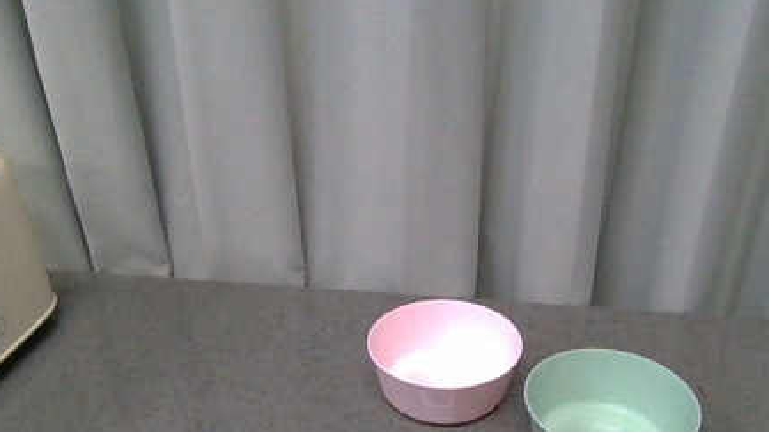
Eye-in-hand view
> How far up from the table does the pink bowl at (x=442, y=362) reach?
About 0.045 metres.
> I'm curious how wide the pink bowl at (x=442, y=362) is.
About 0.113 metres.
